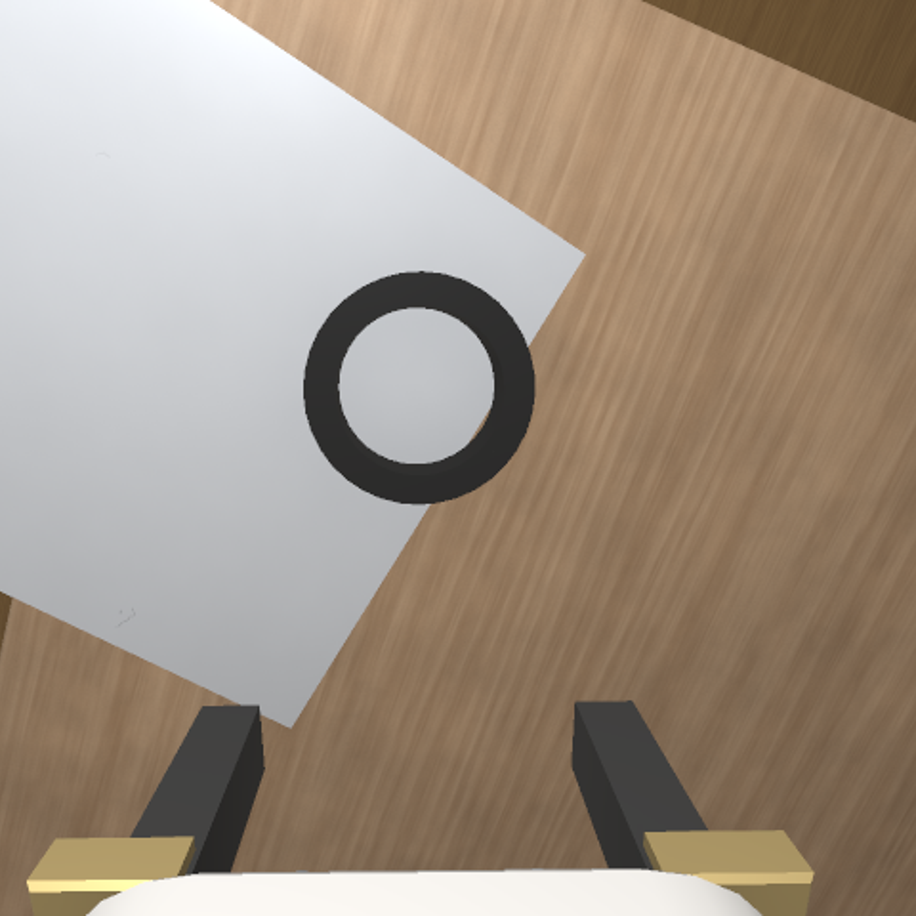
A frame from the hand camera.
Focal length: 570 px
Estimate how far the roll of tape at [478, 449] sits to the left or right of the gripper tips.
0.029 meters to the right
Pick whichever of the surface at [245, 556] and the surface at [67, 350] is closer to the fingertips.
the surface at [245, 556]
In the direction the gripper is pointing, how far off is the roll of tape?
about 0.139 meters
Depth reading at the surface at [422, 199]?
about 0.261 meters
How far sideways must you move the gripper to be aligned with the surface at [422, 199]?
0.004 meters to the right
